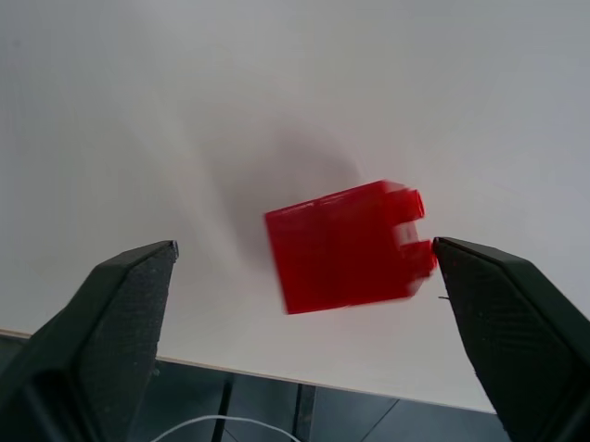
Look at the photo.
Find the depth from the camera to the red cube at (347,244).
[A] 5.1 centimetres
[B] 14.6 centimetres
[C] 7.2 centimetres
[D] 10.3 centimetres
D

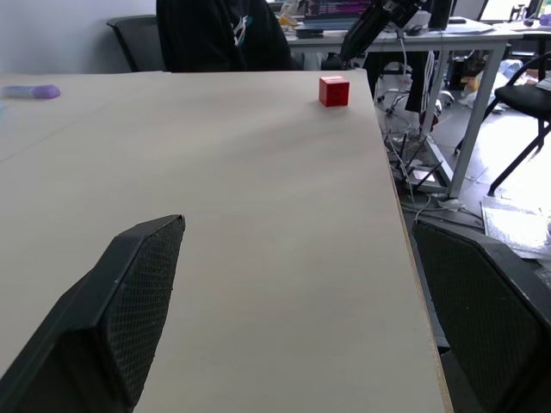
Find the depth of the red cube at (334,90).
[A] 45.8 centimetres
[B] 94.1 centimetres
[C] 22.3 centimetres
A

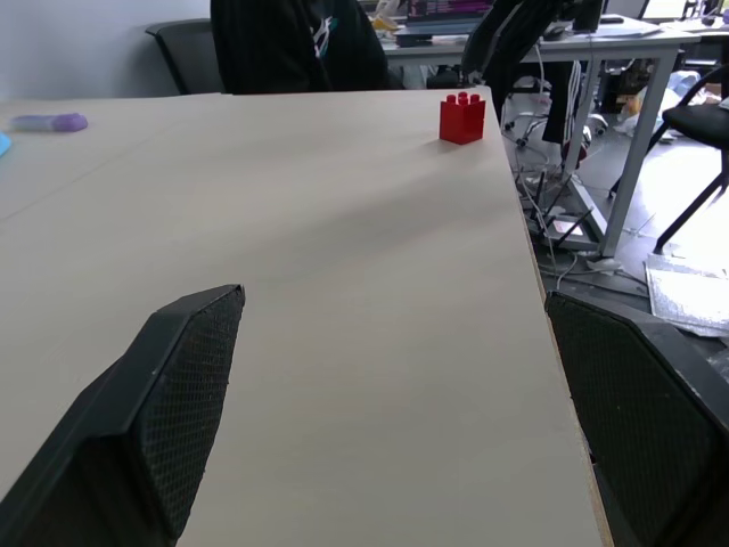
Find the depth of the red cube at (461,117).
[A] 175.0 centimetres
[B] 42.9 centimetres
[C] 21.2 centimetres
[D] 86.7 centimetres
B

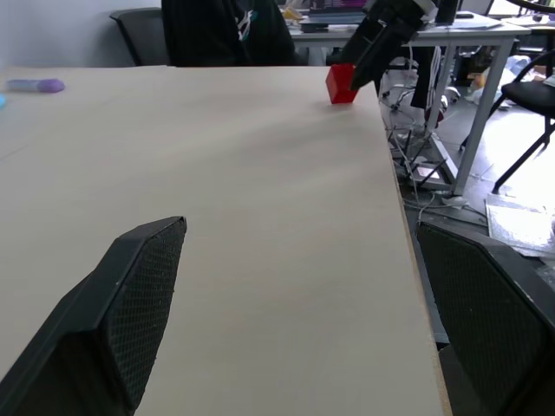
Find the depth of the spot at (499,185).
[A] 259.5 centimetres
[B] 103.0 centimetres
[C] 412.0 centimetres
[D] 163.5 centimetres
D

